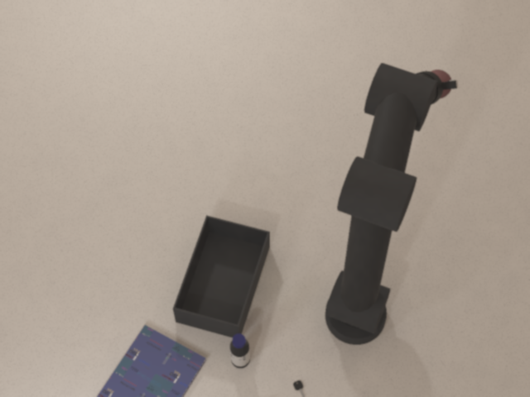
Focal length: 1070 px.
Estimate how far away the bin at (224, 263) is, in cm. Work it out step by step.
Physical size: about 26.7 cm
Opposite edges: (204, 329), (238, 223)
Apparent size = sqrt((238 - 204)^2 + (329 - 223)^2) = 111 px
Depth = focal length * physical size / apparent size = 1070 * 26.7 / 111 = 257.4 cm
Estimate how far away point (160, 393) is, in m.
2.428
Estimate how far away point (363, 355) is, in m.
2.482
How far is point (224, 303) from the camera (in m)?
2.544
